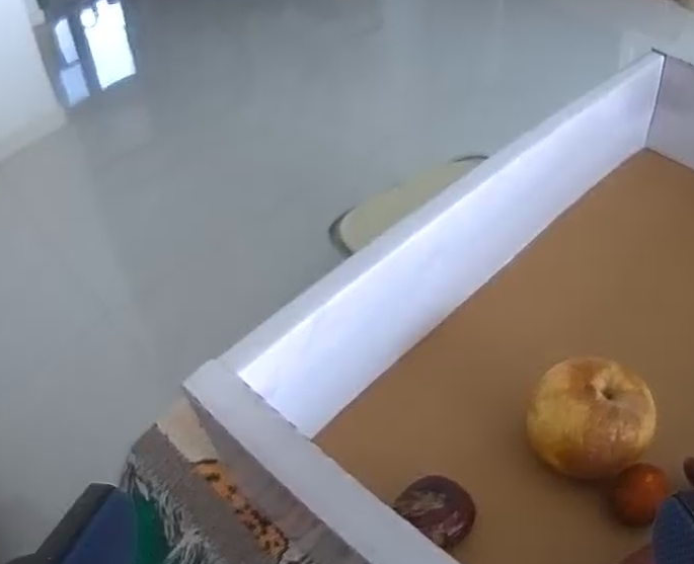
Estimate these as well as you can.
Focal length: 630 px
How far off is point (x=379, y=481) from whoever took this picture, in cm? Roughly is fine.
~32 centimeters.
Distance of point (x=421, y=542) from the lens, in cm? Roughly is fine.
~20 centimeters.
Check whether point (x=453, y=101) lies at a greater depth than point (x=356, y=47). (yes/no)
No.
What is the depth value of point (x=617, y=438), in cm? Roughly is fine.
~27 centimeters.
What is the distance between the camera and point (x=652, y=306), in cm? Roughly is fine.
~39 centimeters.
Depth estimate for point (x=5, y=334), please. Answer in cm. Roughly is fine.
~116 centimeters.
